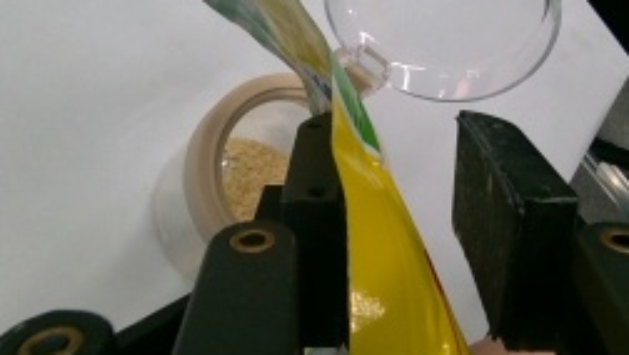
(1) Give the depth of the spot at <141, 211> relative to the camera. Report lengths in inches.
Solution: 10.5 inches.
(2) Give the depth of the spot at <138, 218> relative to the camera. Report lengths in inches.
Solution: 10.5 inches.
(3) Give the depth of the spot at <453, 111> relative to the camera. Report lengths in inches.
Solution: 14.2 inches.
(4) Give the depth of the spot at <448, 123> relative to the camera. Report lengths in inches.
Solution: 14.1 inches.
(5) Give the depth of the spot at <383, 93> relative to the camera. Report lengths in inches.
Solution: 13.5 inches.
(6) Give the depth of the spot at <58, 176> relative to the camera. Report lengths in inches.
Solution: 10.0 inches.
